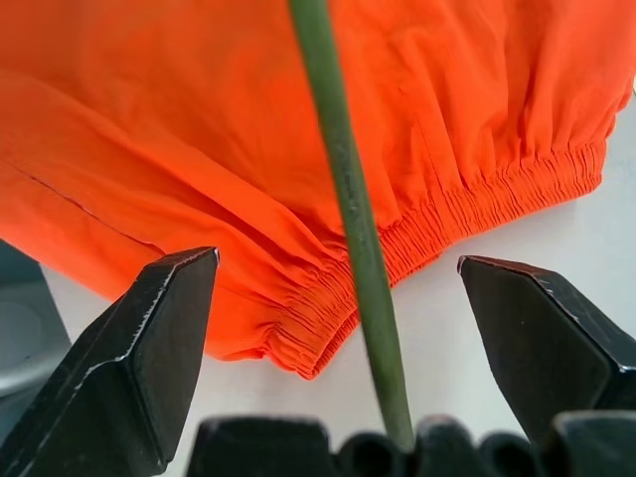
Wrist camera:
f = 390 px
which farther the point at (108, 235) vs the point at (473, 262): point at (108, 235)
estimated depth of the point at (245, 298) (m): 0.19
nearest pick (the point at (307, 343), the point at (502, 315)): point at (502, 315)
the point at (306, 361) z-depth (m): 0.19
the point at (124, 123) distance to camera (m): 0.20
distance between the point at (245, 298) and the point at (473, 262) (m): 0.12
